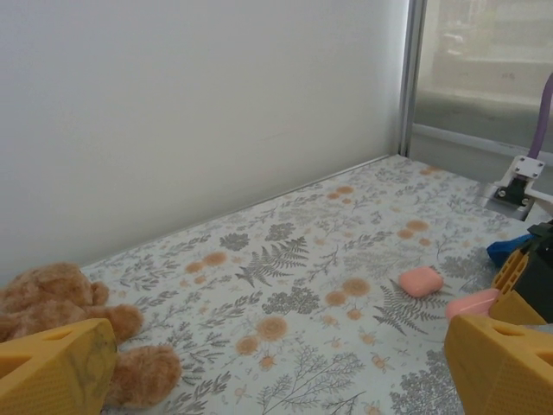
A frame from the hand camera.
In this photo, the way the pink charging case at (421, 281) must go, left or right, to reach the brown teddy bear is left.
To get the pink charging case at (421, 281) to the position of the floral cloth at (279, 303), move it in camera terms 20.6 centimetres to the left, 3.5 centimetres down and 1.6 centimetres forward.
